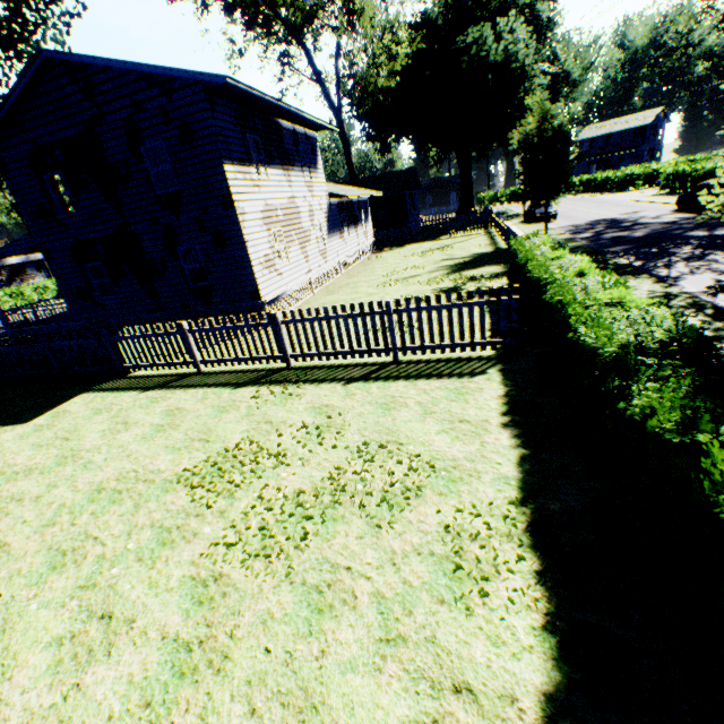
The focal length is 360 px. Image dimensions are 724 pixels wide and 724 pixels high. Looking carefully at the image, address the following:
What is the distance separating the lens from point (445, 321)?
11664 millimetres

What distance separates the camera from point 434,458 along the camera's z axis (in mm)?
5738

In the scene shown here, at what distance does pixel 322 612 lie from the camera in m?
3.83

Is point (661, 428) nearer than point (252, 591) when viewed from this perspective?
Yes

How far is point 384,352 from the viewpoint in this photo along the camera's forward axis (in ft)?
31.3

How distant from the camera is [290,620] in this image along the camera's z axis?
150 inches

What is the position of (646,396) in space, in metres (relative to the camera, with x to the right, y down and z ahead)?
(2.77, 0.34, 3.53)

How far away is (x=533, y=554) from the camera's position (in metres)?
4.01

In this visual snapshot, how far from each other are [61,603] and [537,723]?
535 cm

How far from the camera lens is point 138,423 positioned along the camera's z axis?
8.73 meters

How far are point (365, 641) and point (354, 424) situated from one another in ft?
12.6

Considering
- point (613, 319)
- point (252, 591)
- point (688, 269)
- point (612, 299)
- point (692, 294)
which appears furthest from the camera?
point (688, 269)

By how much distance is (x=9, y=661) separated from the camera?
3.93 meters

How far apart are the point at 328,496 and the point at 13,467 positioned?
7.46 m

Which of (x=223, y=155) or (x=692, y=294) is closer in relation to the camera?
(x=692, y=294)

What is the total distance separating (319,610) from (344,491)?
5.61ft

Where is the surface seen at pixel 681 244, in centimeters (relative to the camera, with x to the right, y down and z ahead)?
(1366, -500, 1547)

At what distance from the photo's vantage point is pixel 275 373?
33.2 feet

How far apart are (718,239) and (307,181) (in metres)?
18.8

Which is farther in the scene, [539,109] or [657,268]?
[539,109]

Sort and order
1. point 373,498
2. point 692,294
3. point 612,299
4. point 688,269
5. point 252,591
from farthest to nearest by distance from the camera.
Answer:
point 688,269 → point 692,294 → point 612,299 → point 373,498 → point 252,591

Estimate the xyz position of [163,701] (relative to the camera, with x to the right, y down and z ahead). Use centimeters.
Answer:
(-183, 313, 333)

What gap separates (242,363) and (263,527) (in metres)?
6.75
